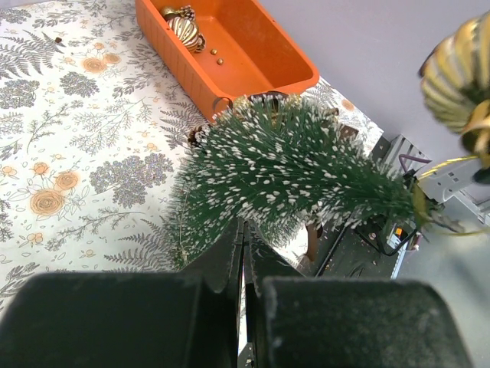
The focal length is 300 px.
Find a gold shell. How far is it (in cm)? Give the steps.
Location: (186, 30)
Edges: (176, 16), (201, 49)
Apparent span = √((201 - 176)² + (49 - 16)²) = 41 px
True span ≈ 8.2 cm
Depth = focal length · true span / apparent span = 300 · 8.2 / 41 = 60.0 cm
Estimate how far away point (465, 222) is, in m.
0.76
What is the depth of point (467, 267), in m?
0.67
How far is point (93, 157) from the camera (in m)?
0.47
